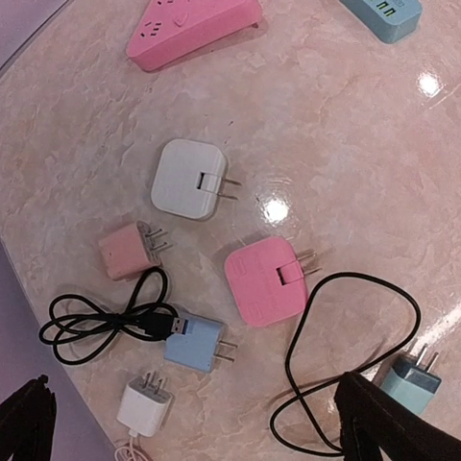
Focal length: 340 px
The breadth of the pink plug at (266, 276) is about 5.9 centimetres.
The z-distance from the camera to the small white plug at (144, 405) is 27.8 centimetres.
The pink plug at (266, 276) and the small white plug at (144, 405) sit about 16.0 centimetres from each other.
